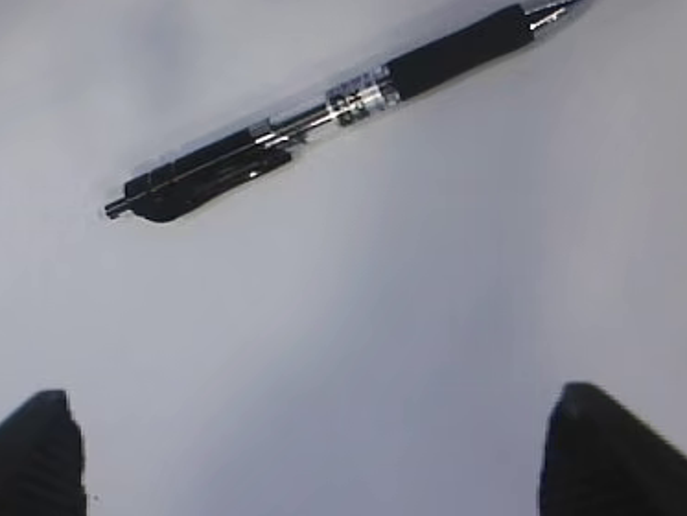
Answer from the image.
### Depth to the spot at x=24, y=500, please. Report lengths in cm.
Looks like 9.6 cm.

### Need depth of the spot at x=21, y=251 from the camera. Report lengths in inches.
Maybe 11.0 in.

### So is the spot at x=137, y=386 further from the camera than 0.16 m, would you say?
yes

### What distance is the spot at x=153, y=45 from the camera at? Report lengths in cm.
25.9 cm or so.

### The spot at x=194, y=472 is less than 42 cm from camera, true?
yes

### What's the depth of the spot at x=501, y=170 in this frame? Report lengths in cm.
Roughly 25.4 cm from the viewpoint.

